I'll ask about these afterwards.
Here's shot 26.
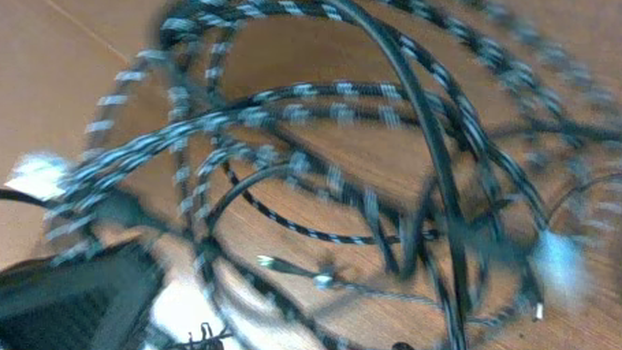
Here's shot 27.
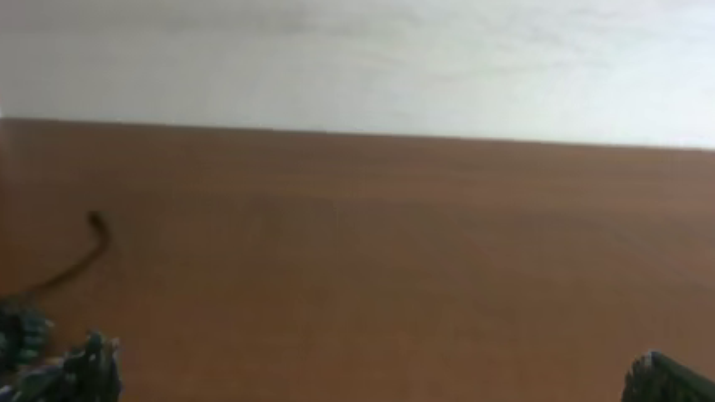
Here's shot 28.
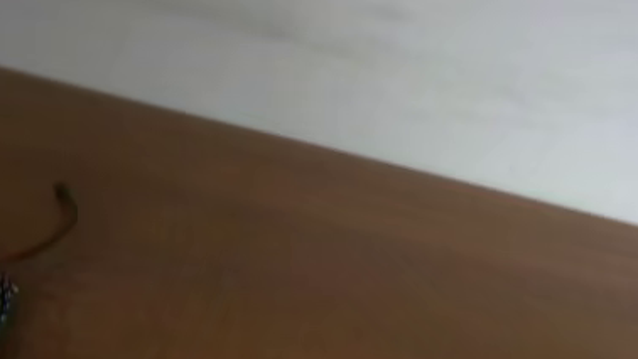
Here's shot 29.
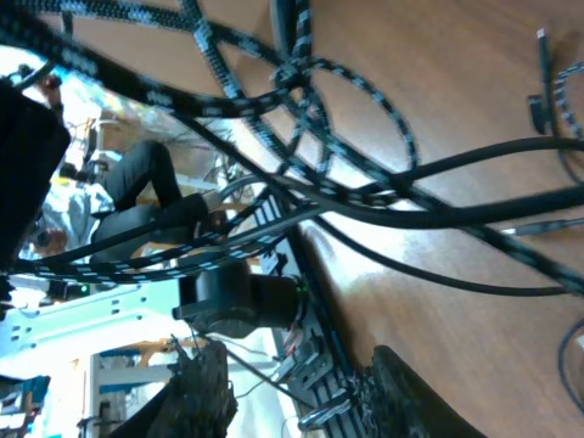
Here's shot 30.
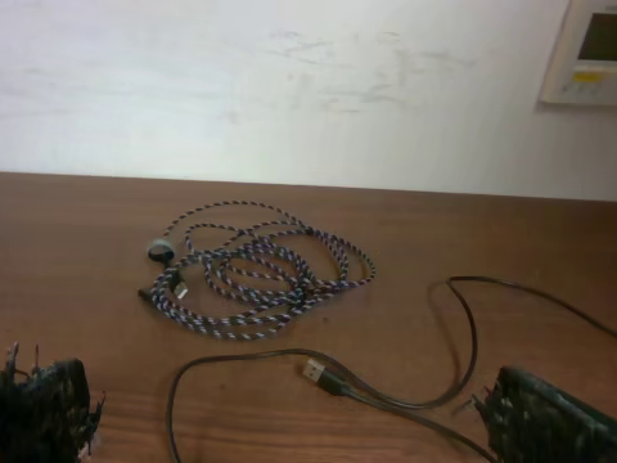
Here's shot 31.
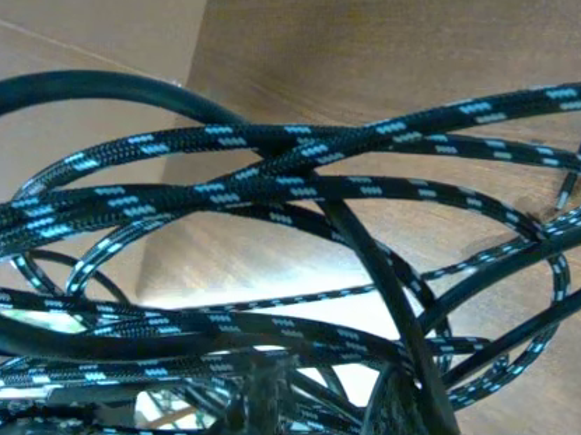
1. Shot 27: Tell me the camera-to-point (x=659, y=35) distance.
about 0.538 metres
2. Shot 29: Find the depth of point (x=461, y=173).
about 0.362 metres
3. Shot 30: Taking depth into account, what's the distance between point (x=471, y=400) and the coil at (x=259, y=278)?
about 0.215 metres
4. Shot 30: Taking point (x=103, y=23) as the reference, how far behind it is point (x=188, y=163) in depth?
about 0.094 metres
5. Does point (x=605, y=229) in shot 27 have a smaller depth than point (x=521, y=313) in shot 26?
no
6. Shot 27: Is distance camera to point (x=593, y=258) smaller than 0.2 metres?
no
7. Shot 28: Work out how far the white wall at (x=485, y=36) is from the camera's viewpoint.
about 0.581 metres
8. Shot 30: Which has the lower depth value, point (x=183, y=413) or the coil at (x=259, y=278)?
point (x=183, y=413)
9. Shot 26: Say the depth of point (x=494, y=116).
about 0.438 metres
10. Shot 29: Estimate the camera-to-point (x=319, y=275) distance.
about 0.502 metres
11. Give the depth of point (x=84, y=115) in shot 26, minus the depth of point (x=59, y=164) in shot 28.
0.177 metres
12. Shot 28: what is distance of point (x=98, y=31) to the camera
about 0.663 metres
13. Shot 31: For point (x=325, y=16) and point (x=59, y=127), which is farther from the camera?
point (x=59, y=127)
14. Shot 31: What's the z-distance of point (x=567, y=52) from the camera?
about 0.354 metres
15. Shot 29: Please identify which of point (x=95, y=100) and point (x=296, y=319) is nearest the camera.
point (x=296, y=319)
